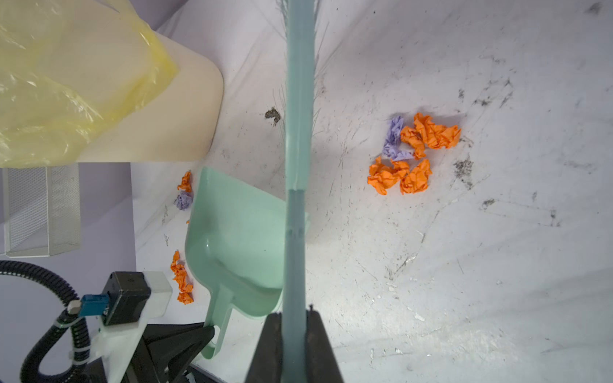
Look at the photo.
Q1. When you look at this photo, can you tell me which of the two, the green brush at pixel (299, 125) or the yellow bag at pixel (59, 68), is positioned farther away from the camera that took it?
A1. the yellow bag

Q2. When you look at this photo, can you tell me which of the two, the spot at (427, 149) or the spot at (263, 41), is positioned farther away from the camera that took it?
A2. the spot at (263, 41)

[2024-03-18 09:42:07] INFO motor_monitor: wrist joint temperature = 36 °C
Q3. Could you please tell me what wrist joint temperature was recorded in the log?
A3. 36 °C

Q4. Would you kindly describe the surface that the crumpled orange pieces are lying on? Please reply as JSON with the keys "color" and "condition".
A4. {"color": "white", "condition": "scattered with dark debris"}

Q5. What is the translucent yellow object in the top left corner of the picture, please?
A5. A plastic bag

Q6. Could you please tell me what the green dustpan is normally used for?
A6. Collecting swept-up debris

